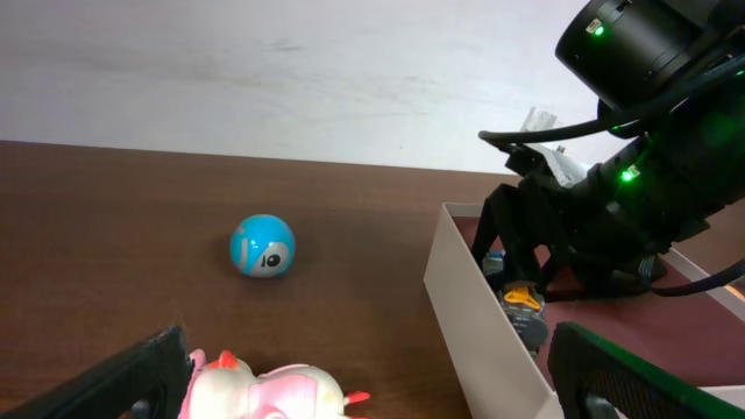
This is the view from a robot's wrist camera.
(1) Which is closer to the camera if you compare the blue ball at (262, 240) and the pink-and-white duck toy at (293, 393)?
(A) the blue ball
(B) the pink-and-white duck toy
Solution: (B)
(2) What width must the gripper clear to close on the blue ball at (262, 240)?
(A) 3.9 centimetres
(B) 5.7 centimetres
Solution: (B)
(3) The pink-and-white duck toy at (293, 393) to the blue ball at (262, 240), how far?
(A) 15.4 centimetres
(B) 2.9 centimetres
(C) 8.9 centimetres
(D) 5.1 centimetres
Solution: (A)
